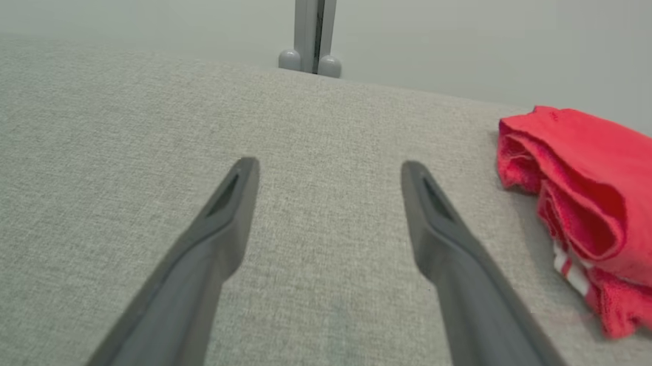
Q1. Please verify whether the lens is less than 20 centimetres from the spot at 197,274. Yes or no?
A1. Yes

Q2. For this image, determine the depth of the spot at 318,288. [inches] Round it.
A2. Roughly 7 inches

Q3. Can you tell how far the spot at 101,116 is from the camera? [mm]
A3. Roughly 239 millimetres

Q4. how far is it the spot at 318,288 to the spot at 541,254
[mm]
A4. Roughly 122 millimetres

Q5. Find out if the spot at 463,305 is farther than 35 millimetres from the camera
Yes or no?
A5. Yes

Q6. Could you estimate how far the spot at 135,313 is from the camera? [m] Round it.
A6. Roughly 0.06 metres

